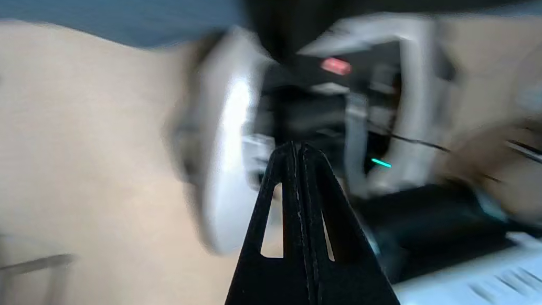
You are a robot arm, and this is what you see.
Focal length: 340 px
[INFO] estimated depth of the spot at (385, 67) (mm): 698
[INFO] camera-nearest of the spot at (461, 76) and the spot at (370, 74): spot at (370, 74)
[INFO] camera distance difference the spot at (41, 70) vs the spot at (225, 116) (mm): 120
